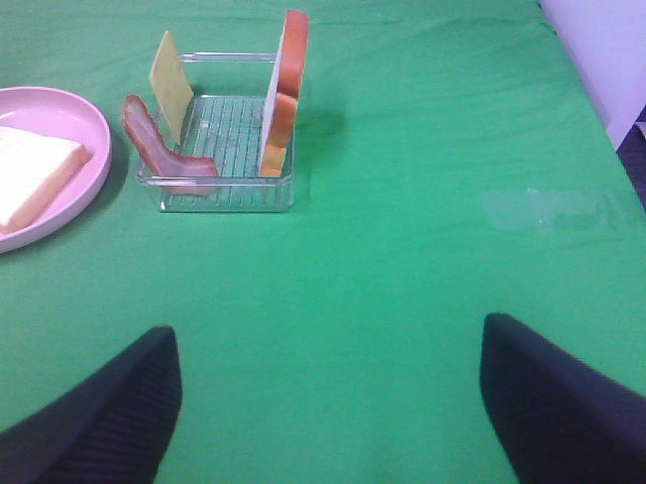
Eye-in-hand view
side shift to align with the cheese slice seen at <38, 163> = 10 in to the left
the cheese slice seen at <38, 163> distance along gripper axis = 14 in
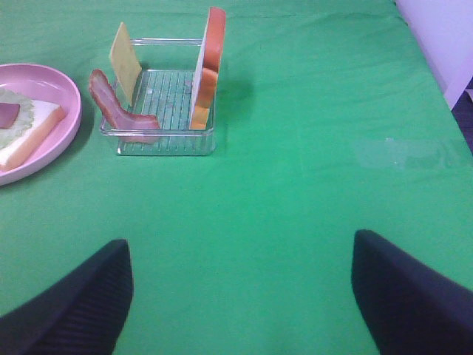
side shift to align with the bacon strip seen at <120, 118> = 5 in to the left
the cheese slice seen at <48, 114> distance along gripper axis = 14 in
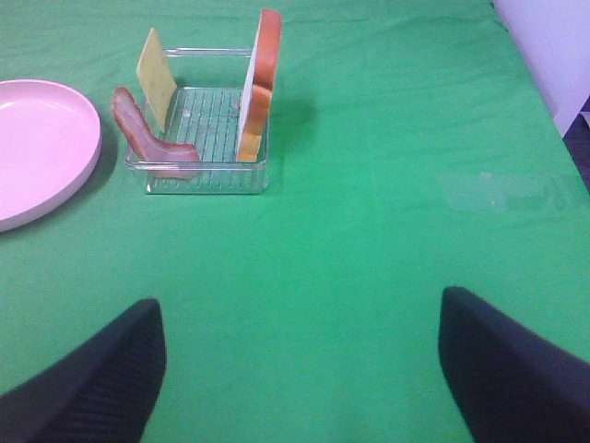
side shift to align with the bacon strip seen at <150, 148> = 5 in to the left
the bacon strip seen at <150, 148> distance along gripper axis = 14 in
